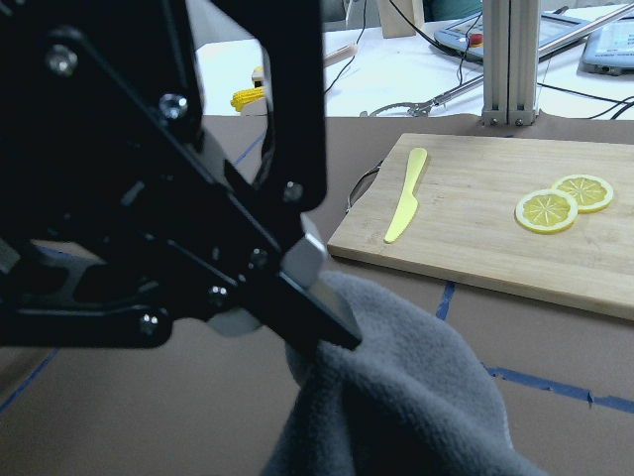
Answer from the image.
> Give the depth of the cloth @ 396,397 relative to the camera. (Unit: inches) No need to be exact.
The camera is 5 in from the cloth @ 396,397.
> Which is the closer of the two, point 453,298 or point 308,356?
It's point 308,356.
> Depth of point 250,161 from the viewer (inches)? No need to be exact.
The depth is 29 in.
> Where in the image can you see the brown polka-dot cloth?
I can't spot any brown polka-dot cloth.
